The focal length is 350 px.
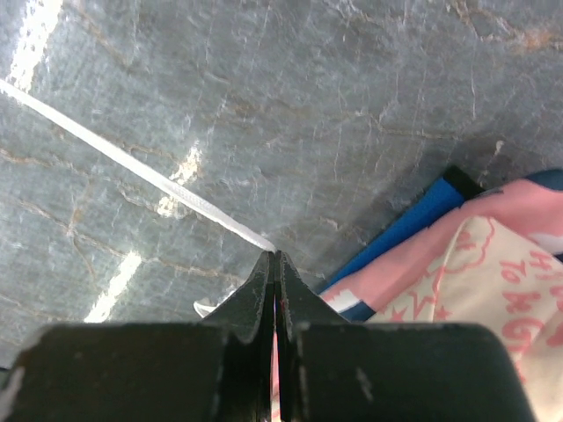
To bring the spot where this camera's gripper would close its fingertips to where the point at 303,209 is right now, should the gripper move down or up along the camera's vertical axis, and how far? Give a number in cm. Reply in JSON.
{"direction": "up", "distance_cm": 2.2}

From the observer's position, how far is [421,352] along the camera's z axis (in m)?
0.032

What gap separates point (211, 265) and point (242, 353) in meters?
0.183

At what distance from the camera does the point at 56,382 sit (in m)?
0.031

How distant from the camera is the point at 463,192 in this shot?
193 millimetres

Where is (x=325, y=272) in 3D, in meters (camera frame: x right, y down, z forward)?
(0.031, 0.041, 0.237)

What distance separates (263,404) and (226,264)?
158mm

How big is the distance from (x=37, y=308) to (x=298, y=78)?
0.218 metres

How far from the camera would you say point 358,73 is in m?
0.171

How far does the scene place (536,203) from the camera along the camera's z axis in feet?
0.526

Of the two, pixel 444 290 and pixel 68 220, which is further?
pixel 68 220

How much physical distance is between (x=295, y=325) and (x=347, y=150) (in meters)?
0.137

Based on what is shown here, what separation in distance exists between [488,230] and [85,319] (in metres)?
0.248

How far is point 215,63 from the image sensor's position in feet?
0.526

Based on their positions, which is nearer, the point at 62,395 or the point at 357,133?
the point at 62,395

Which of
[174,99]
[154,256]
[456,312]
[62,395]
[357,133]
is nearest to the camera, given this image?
[62,395]

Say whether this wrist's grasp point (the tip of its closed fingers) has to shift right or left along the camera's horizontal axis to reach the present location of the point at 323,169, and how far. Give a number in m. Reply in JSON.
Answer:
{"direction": "right", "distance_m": 0.026}

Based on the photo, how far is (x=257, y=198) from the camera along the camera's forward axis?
20.0 centimetres

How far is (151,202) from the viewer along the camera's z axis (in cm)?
19.3

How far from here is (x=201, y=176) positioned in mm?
189

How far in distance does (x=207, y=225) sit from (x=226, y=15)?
11.1cm

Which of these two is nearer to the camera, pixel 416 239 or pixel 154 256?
pixel 416 239

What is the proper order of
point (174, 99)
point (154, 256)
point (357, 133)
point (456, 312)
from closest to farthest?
point (456, 312) < point (174, 99) < point (357, 133) < point (154, 256)

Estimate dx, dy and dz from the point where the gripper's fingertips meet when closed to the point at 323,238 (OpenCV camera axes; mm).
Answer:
(30, -3, 72)

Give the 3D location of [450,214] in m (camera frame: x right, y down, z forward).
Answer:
(0.091, 0.002, 0.182)

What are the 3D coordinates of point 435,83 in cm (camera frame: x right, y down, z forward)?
(8.1, -6.7, 17.8)

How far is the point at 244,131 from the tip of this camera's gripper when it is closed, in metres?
0.071
